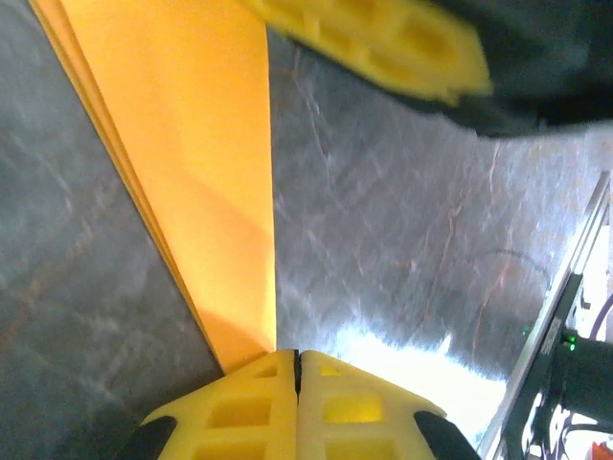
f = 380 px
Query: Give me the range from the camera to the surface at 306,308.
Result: 0.100 meters
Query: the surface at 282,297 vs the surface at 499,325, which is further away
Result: the surface at 499,325
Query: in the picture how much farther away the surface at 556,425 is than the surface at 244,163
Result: 0.194 meters
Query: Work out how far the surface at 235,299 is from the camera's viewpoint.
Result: 0.083 meters
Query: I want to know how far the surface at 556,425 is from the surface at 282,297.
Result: 0.293 meters
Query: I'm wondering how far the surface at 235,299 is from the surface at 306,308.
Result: 0.024 meters
